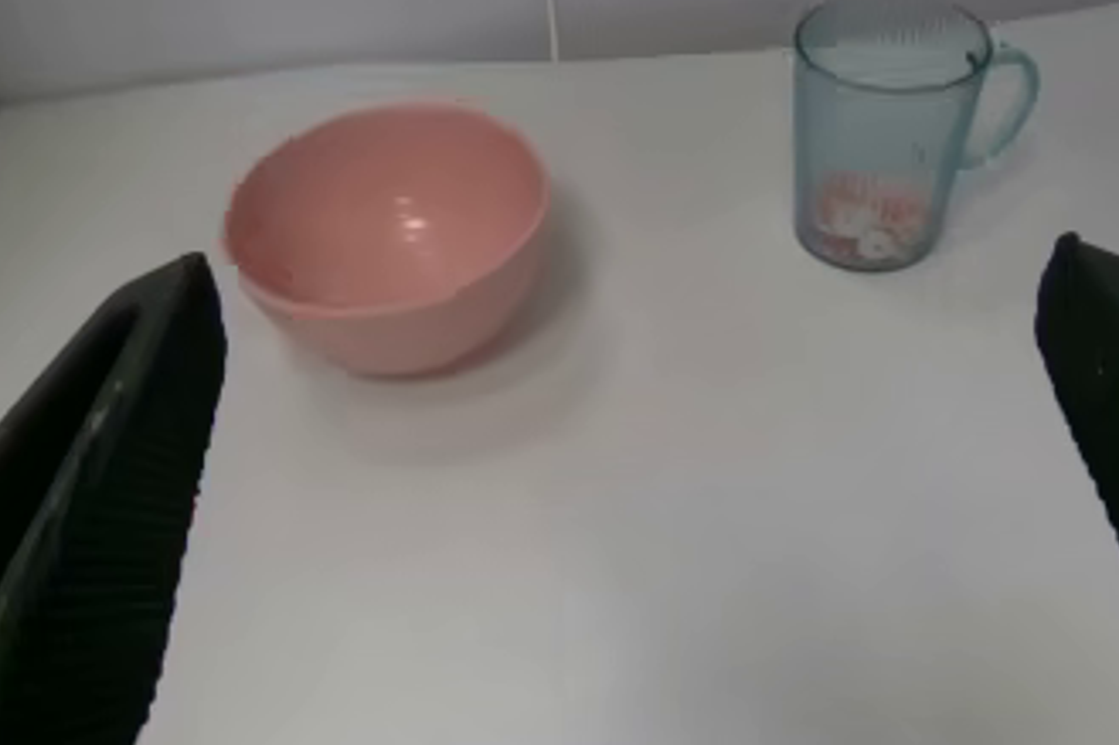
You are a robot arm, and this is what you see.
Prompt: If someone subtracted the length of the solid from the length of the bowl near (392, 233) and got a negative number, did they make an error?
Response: Yes

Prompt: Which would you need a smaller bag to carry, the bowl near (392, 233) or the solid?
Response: The solid

